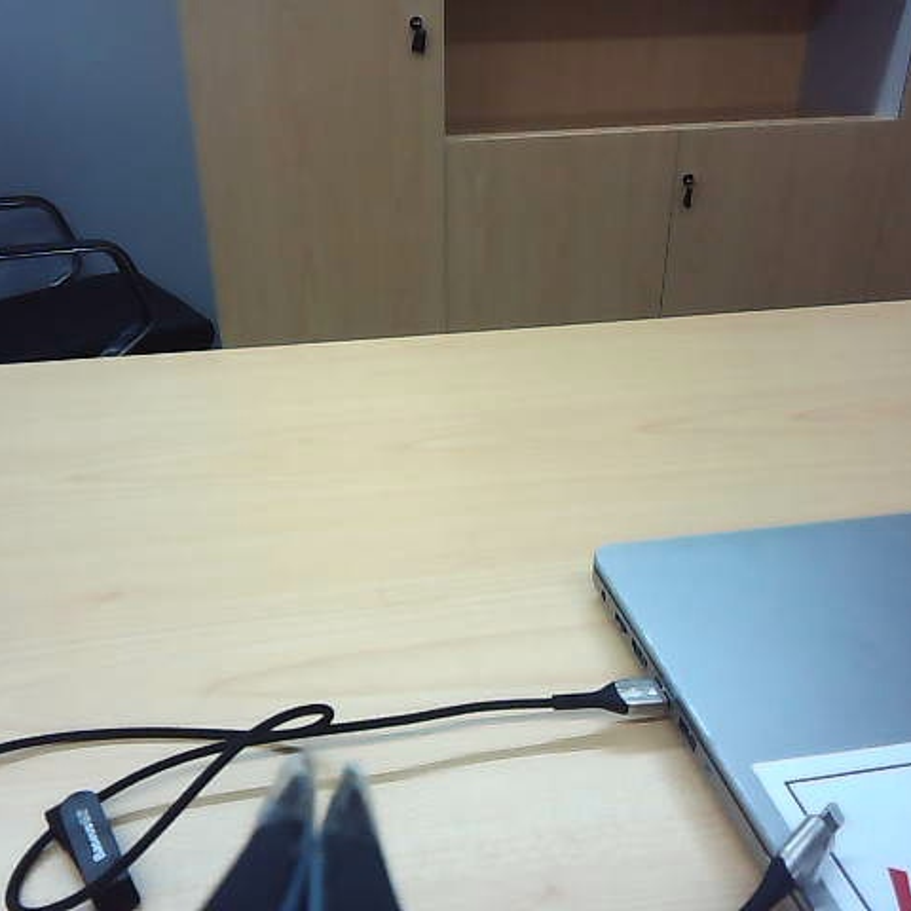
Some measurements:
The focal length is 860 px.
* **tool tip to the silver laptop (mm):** 293
